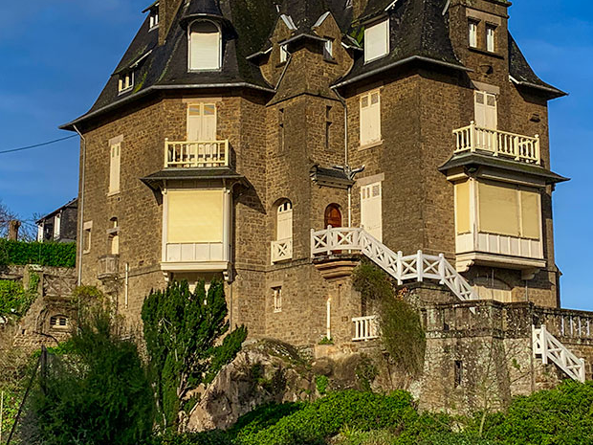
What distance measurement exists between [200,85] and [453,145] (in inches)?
333

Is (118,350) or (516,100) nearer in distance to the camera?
(118,350)

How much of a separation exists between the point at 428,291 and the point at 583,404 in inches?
246

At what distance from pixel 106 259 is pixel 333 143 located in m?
8.96

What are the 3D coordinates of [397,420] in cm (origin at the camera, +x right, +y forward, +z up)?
(245, 2880, -479)

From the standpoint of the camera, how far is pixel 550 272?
124ft

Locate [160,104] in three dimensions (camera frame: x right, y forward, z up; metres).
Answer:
(-4.49, 39.05, 3.88)

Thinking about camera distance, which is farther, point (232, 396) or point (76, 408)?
point (232, 396)

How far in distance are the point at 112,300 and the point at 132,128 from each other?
5.97 meters

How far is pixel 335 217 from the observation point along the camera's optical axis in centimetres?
3740

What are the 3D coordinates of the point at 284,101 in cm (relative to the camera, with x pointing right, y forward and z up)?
(-38, 3809, 388)

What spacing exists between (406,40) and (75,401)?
65.8 feet

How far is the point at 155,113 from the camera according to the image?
39.4 metres

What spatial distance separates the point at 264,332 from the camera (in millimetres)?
37573

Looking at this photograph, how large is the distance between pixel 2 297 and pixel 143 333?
1395 cm

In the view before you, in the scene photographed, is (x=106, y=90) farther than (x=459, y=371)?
Yes

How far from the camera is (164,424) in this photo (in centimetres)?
2311

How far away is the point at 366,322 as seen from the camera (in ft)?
109

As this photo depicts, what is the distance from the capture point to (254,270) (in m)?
37.8

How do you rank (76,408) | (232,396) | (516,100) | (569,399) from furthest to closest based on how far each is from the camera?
(516,100) → (232,396) → (569,399) → (76,408)

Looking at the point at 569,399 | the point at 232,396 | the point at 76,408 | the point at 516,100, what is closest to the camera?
the point at 76,408

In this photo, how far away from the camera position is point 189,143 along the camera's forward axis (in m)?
37.8

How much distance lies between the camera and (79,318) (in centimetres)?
2397
